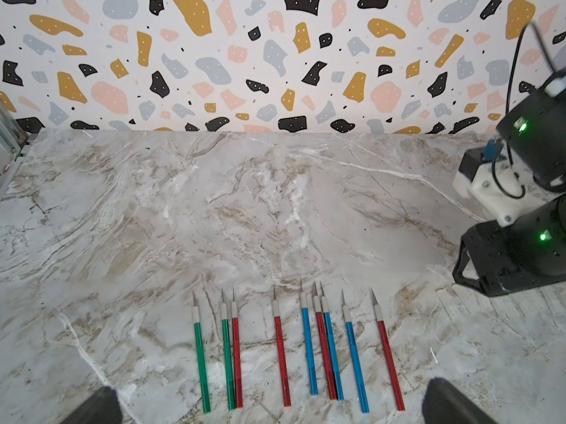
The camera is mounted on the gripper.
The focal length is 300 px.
the knives at (281, 358) forward distance from tips along the approach axis ... 0.19m
L/R of the knives at (281, 358) w.r.t. gripper ... right
